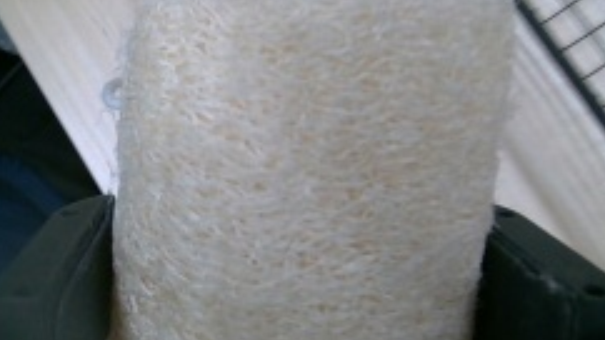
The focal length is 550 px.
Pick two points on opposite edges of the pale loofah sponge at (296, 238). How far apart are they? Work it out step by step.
Actual size ~ 5.2 cm
Endpoints: (115, 226), (480, 251)
Size in the image = sqrt((480 - 115)**2 + (251 - 226)**2) = 366 px
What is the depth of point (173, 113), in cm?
6.9
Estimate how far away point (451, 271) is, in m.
0.074
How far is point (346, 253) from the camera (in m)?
0.069
